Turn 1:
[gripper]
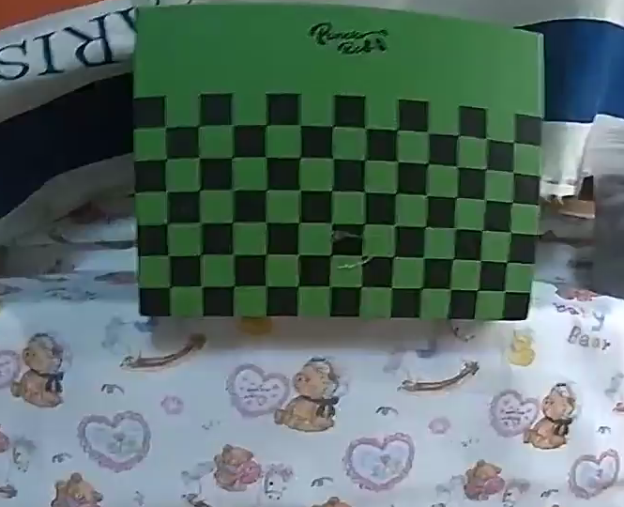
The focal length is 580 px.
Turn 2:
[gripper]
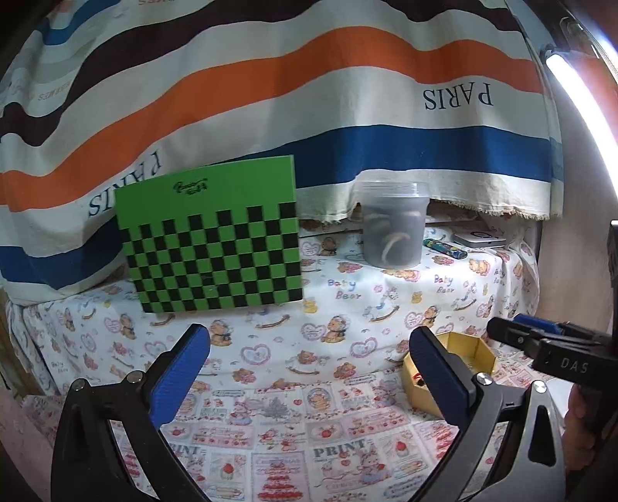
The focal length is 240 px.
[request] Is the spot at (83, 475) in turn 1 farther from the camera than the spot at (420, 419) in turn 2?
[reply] Yes.
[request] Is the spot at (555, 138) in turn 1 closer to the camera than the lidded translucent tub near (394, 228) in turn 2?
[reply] No.
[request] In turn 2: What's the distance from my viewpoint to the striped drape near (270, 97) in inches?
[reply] 10.6 inches.
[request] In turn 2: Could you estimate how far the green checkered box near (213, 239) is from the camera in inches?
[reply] 7.5 inches.
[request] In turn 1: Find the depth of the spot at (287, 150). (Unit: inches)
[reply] 8.9 inches.
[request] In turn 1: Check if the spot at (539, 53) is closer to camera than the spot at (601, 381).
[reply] Yes.
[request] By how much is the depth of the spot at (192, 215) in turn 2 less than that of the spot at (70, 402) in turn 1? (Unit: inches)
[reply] 2.8 inches.
